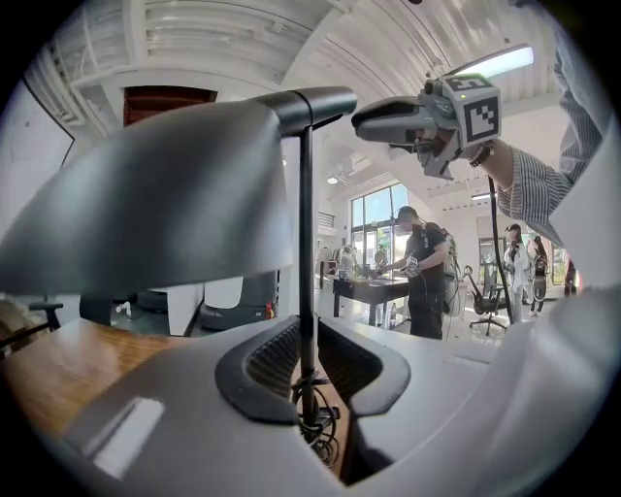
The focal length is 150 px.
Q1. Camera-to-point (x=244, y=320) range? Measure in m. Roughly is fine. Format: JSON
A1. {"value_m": 1.2}

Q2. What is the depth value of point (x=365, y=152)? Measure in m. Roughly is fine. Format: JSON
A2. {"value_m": 1.8}

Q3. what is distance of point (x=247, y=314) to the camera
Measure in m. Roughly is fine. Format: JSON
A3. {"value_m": 1.2}

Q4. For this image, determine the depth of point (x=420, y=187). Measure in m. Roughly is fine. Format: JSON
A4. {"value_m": 2.7}

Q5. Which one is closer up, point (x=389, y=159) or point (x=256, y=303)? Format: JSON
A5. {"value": "point (x=256, y=303)"}

